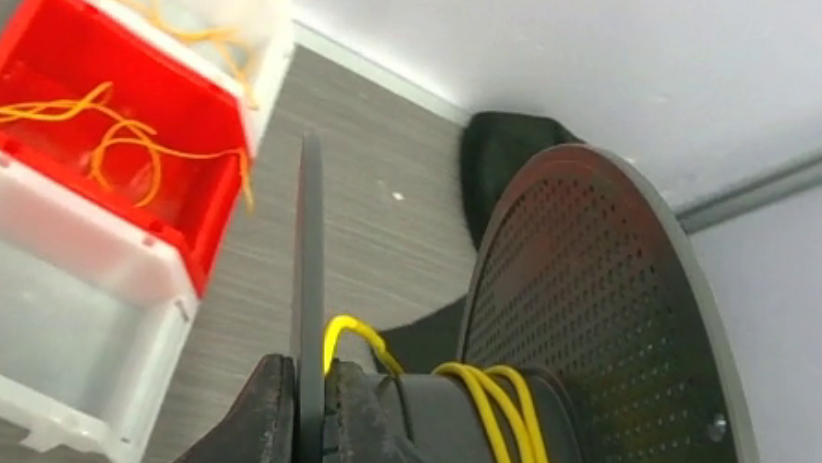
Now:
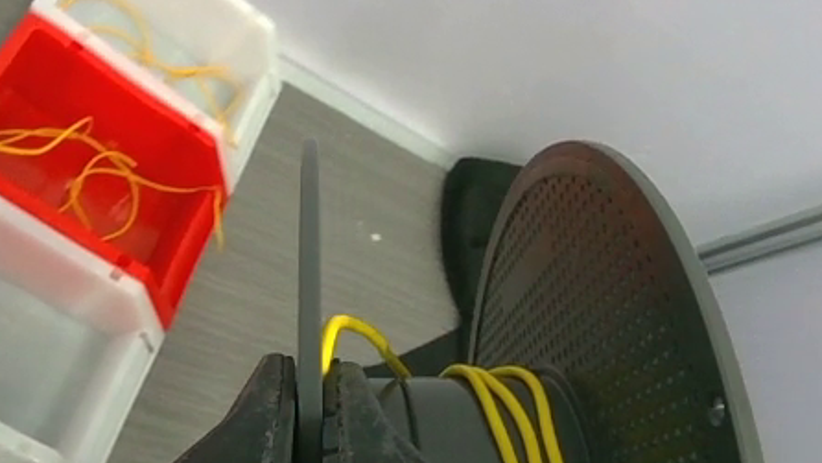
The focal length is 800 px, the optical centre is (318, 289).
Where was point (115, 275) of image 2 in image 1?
[148, 241]
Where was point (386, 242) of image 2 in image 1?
[407, 201]
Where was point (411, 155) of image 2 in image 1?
[427, 113]
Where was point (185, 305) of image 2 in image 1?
[216, 271]
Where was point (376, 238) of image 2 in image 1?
[398, 197]
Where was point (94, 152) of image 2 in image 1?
[113, 121]
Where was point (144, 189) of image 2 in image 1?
[165, 157]
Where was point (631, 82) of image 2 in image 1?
[648, 21]
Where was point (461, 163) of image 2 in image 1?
[477, 118]
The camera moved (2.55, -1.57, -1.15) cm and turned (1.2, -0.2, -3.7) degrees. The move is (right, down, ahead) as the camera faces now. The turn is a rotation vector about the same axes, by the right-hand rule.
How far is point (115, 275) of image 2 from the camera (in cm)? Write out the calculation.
In image 1: (148, 241)
Lens distortion: small
Corrected for the turn = (148, 241) rotated by (-1.2, 0.2, 3.7) degrees = (154, 247)
Disparity in x = 154 - 115 = 39 px
Pixels from centre = 154 - 318 = -164 px
Depth = (focal length * move right - pixels from centre * move ahead) / disparity = (800 * 2.55 - (-164) * (-1.15)) / 39 = (2040 - 188.6) / 39 = 1851.4 / 39 = 47.5 cm
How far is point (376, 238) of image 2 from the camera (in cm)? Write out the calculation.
In image 1: (398, 197)
Lens distortion: small
Corrected for the turn = (398, 197) rotated by (-1.2, 0.2, 3.7) degrees = (406, 219)
Disparity in x = 406 - 376 = 30 px
Pixels from centre = 406 - 318 = 88 px
Depth = (focal length * move right - pixels from centre * move ahead) / disparity = (800 * 2.55 - 88 * (-1.15)) / 30 = (2040 - (-101.2)) / 30 = 2141.2 / 30 = 71.4 cm
